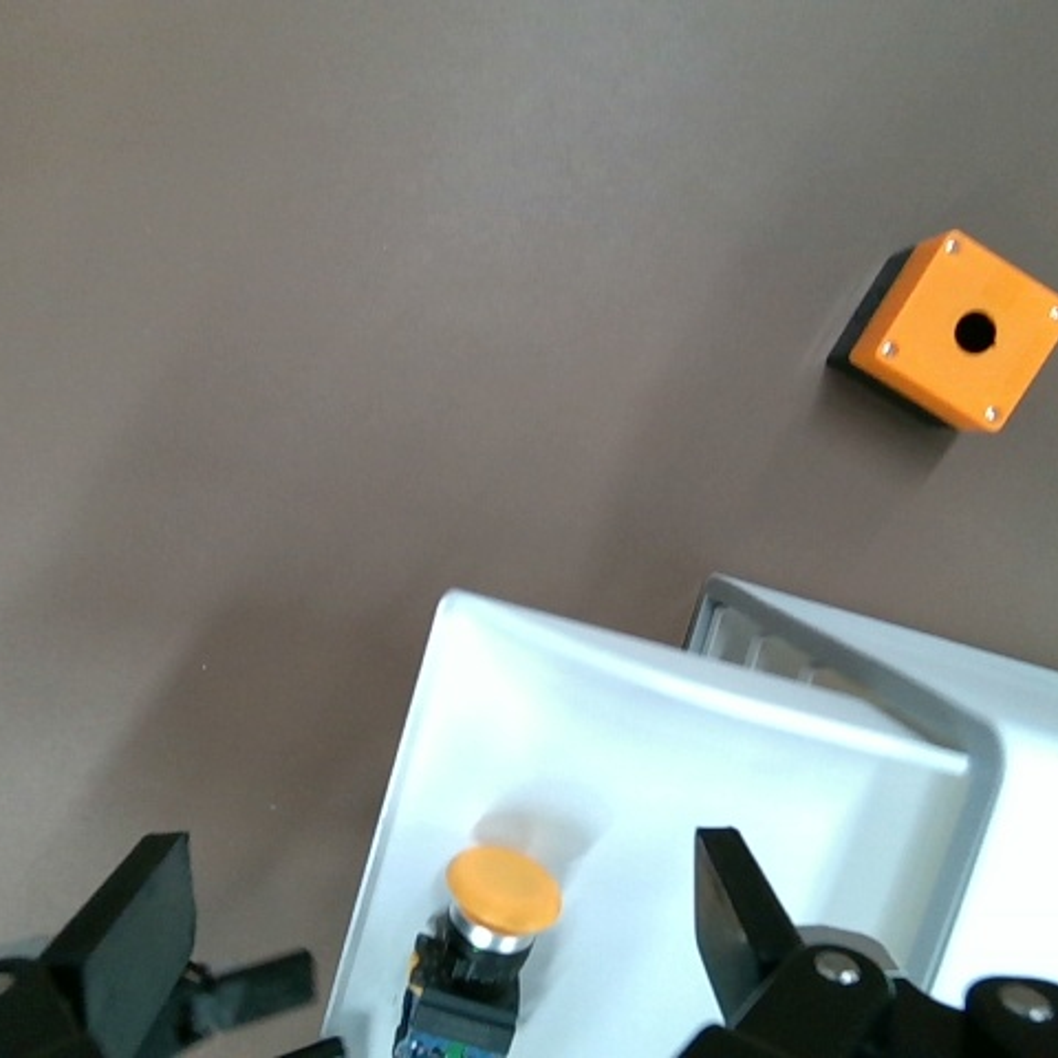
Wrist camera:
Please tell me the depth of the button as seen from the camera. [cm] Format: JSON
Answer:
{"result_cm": 26.2}
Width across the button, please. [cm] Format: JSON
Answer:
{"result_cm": 3.8}
